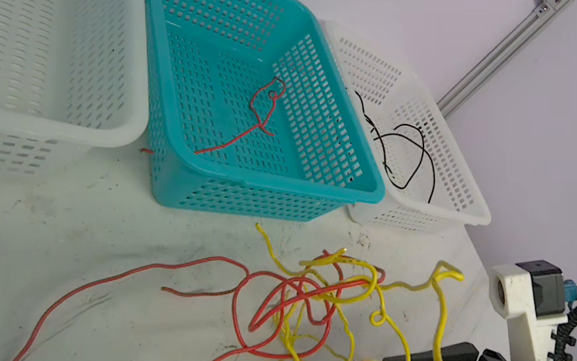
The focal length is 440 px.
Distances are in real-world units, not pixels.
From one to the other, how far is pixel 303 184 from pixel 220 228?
0.109 meters

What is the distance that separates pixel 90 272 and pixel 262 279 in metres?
0.160

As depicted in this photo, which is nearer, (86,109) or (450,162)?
(86,109)

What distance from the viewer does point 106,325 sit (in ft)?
1.276

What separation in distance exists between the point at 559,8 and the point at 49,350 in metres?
0.930

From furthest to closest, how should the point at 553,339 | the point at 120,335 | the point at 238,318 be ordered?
the point at 238,318
the point at 120,335
the point at 553,339

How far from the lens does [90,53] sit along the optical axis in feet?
1.514

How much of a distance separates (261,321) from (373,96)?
0.525 meters

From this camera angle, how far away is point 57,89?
0.473 metres

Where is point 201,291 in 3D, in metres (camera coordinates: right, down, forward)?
(-0.074, 0.095, 0.449)

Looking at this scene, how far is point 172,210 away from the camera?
482 mm

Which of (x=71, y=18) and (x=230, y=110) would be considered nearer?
(x=71, y=18)

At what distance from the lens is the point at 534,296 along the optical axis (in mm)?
290

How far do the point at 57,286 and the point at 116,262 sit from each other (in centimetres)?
4.6

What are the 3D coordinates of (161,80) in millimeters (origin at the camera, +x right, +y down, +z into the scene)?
(-103, -81, 409)

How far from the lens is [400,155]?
2.690ft

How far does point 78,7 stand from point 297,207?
304 millimetres

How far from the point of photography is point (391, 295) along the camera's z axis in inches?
23.50

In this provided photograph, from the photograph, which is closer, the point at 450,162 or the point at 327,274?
the point at 327,274

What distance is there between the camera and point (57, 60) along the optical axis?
493 millimetres

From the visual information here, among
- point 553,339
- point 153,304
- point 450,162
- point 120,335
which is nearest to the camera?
point 553,339

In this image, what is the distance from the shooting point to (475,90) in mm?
927

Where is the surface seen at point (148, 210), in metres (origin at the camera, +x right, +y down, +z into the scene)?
(-0.126, 0.024, 0.465)
